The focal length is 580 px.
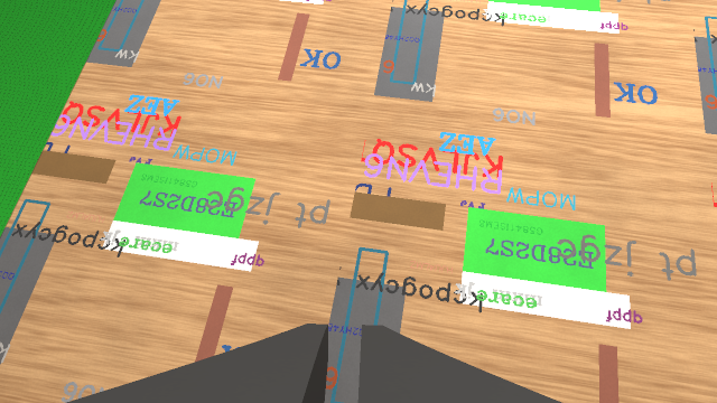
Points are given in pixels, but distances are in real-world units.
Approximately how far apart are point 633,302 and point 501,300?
0.052 m

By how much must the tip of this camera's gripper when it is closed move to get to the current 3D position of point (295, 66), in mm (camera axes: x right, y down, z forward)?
(-30, -91, 195)

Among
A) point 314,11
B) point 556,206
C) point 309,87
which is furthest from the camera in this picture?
point 314,11

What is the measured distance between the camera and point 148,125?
28.0cm

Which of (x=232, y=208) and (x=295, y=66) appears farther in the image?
(x=295, y=66)

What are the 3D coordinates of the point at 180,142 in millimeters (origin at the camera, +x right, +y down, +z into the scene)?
(-84, -28, 275)

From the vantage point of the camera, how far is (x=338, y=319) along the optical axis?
0.233 metres

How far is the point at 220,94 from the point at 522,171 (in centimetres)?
14.9

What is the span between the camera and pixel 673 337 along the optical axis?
0.225 m

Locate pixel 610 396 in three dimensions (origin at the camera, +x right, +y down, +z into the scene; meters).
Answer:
(0.093, 0.072, 0.216)

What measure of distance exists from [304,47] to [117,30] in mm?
101

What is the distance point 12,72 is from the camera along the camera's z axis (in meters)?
1.185

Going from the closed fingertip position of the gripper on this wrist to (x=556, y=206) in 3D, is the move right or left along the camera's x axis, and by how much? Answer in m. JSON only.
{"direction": "right", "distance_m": 0.088}

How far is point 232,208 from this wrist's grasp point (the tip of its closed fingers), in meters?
0.170

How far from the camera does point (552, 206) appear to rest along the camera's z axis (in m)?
0.253

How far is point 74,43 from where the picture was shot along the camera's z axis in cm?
121.5

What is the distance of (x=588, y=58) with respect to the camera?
0.949ft

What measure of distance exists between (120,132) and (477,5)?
192 mm

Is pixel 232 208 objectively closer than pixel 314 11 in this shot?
Yes

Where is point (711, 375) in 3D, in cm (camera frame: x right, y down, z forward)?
(13.2, 6.5, 21.8)

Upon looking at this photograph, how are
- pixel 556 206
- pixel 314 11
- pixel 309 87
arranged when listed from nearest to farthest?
pixel 556 206 → pixel 309 87 → pixel 314 11

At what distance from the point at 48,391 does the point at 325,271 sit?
116 mm

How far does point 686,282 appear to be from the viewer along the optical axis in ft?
0.771

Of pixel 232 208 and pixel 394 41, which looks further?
pixel 394 41

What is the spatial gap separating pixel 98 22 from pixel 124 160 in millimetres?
1123

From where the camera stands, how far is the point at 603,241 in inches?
9.63
